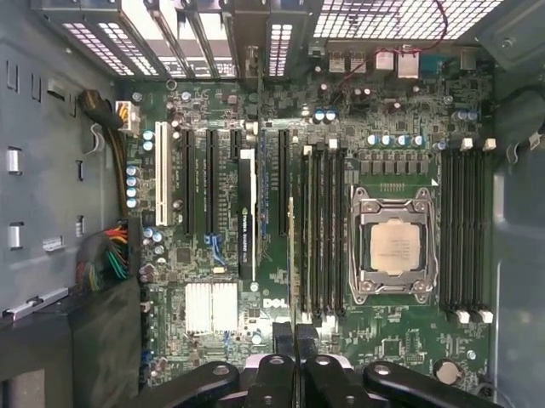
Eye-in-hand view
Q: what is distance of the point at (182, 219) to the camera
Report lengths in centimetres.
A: 28.4 cm
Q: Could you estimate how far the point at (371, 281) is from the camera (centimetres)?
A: 29.1 cm
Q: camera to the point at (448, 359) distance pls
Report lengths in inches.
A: 11.8 in
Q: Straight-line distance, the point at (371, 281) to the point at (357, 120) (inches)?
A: 5.5 in
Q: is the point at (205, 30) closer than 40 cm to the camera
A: yes
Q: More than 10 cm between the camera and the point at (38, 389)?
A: yes
